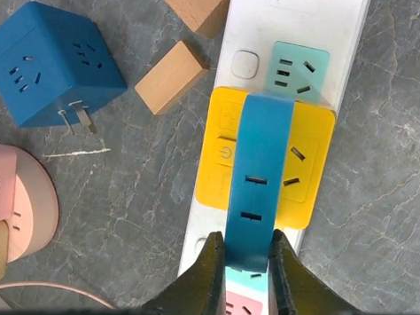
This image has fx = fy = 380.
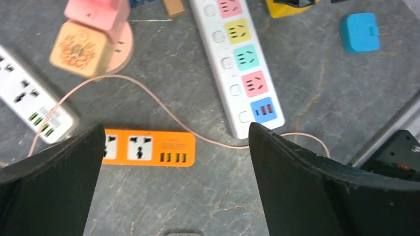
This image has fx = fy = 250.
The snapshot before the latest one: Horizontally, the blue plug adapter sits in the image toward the left.
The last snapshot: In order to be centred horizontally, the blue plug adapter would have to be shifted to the left.
